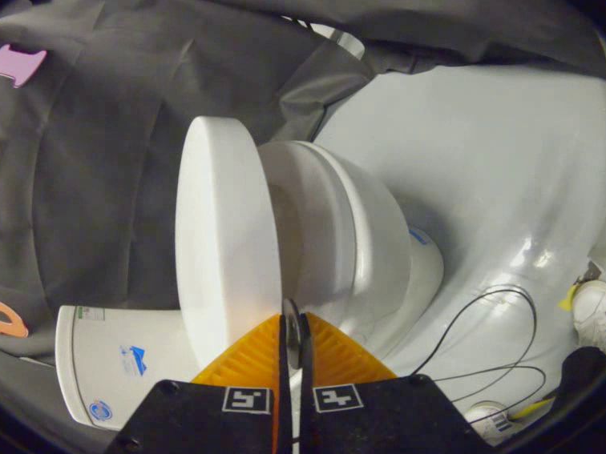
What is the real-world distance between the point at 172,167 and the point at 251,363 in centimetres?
93.3

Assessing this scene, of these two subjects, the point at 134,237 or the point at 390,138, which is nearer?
the point at 390,138

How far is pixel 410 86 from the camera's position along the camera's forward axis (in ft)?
2.12

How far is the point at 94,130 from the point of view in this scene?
57.8 centimetres

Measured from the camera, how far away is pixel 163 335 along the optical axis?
0.45 meters

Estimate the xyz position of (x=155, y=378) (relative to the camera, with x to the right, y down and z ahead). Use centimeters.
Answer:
(-26.7, 32.9, 33.4)

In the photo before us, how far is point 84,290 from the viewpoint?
739 mm

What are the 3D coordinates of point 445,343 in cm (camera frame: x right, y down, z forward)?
(30.2, 28.5, 42.9)

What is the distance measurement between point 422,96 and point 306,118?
49.0cm

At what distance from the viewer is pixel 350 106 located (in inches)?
34.01

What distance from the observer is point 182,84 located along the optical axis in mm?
678

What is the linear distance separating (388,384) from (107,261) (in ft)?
3.57

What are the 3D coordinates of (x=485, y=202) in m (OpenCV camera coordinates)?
(0.397, -0.053, 0.454)

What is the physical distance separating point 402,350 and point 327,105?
102.6 centimetres

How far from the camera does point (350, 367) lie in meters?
0.09

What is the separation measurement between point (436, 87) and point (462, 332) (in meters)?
0.73

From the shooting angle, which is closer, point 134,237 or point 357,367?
point 357,367

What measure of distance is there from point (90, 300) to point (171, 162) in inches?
30.31

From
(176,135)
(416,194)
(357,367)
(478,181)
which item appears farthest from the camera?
(176,135)

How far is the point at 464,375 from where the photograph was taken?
0.35 meters

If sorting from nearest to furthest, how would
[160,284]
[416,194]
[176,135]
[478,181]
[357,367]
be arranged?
[357,367]
[478,181]
[416,194]
[176,135]
[160,284]

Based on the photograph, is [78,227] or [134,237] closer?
[78,227]

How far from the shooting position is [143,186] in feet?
2.62
